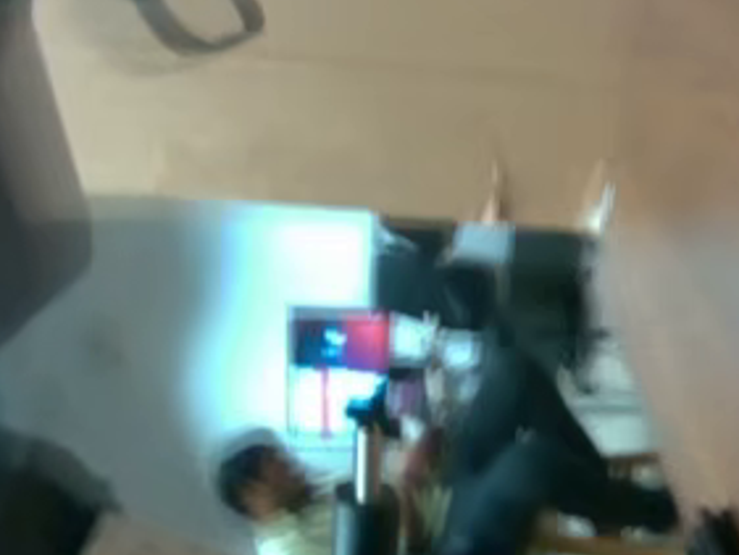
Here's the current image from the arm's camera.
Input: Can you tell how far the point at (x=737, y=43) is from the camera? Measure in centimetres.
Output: Around 54.9 cm.
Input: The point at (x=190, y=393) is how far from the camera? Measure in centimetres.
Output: Around 442.2 cm.
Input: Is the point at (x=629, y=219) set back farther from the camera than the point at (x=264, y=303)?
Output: No.
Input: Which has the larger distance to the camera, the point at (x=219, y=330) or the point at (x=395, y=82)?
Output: The point at (x=219, y=330).
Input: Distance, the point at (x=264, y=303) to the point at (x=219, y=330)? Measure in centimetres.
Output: Around 27.5 cm.
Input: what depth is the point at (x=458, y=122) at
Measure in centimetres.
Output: Around 89.1 cm.
